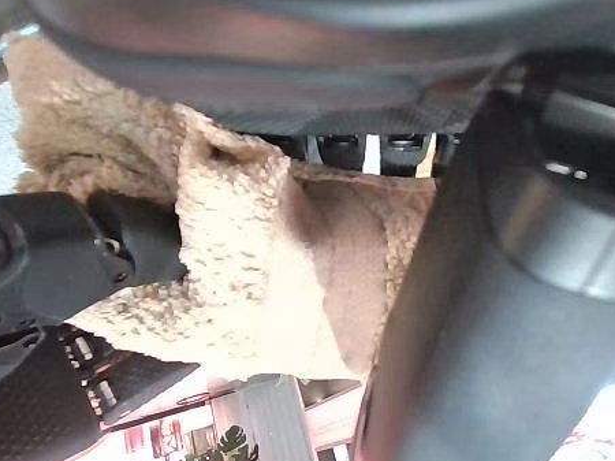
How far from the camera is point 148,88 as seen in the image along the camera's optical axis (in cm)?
6.9

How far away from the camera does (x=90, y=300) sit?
0.118 metres

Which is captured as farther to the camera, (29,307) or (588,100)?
(29,307)

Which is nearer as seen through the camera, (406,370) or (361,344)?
(406,370)

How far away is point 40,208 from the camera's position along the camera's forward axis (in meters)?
0.117

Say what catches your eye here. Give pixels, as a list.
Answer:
- cloth [265, 261]

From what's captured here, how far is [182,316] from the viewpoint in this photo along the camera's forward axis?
11.7cm

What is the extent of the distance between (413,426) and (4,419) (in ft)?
0.575

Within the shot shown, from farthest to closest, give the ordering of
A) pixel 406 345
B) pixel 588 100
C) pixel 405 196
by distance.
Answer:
1. pixel 405 196
2. pixel 406 345
3. pixel 588 100

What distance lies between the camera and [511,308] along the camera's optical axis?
52 millimetres

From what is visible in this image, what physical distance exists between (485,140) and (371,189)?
0.053m

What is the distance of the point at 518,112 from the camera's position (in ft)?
0.165

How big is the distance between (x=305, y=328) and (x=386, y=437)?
37mm

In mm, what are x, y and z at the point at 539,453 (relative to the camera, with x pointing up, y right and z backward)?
(-39, 40, -66)

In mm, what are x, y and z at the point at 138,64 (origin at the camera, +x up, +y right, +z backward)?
(23, -23, -62)

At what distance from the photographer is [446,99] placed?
0.060 meters

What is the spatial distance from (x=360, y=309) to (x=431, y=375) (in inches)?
1.62

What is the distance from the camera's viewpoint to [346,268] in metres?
0.102
